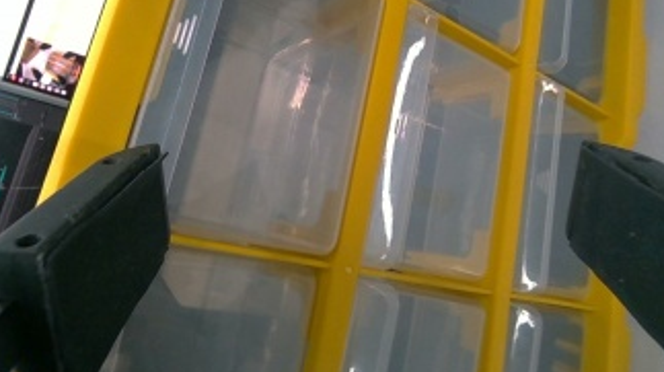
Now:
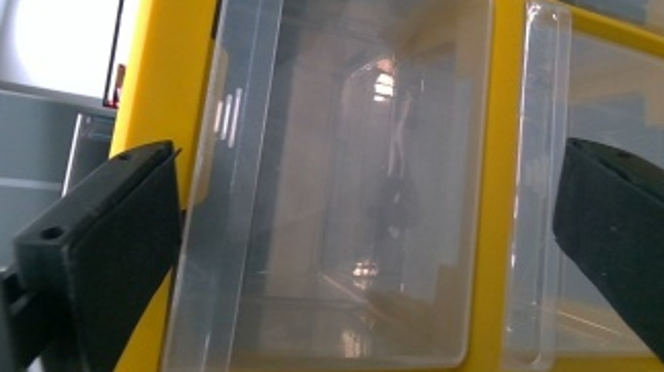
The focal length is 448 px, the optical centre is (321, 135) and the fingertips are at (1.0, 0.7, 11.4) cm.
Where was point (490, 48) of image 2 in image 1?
[378, 34]
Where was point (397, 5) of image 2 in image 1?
out of view
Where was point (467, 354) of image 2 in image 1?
[336, 247]
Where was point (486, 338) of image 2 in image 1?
[351, 243]
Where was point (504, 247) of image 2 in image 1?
[372, 189]
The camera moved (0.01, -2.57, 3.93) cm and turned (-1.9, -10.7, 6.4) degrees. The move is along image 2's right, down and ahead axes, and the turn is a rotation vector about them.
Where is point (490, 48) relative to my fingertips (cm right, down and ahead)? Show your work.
In image 1: (378, 34)
Lens distortion: small
Without the rotation = (378, 34) rotated by (1.9, 10.7, -6.4) degrees = (454, 3)
Parallax in y = 3 - 48 = -45 px
Pixels from centre = 3 - 135 = -132 px
Depth = (focal length × move down - pixels from centre × move ahead) / parallax = (448 × (-2.57) - (-132) × 3.93) / (-45) = (-1151.36 - (-518.76)) / (-45) = -632.6 / (-45) = 14.1 cm
Right of the camera = (x - centre x) × depth / focal length = (490 - 321) × 14.1 / 448 = 5.3 cm
Down from the camera = (y - centre y) × depth / focal length = (48 - 135) × 14.1 / 448 = -2.7 cm
From the fingertips = (right, down, depth) - fingertips = (5.3, -2.7, 14.1) - (1.0, 0.7, 11.4) = (4.3, -3.4, 2.7) cm
If I closed now, would that point be between the fingertips? no
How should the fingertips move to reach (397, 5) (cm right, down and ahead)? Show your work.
In image 1: out of view, so can't triangulate
Depth by eye ≈ 13.5 cm
Right of the camera = (x - centre x) × depth / focal length = (397 - 321) × 13.5 / 448 = 2.3 cm
Down from the camera = (y - centre y) × depth / focal length = (5 - 135) × 13.5 / 448 = -3.9 cm
From the fingertips = (right, down, depth) - fingertips = (2.3, -3.9, 13.5) - (1.0, 0.7, 11.4) = (1.3, -4.6, 2.1) cm
If I closed now, would that point be between the fingertips? no
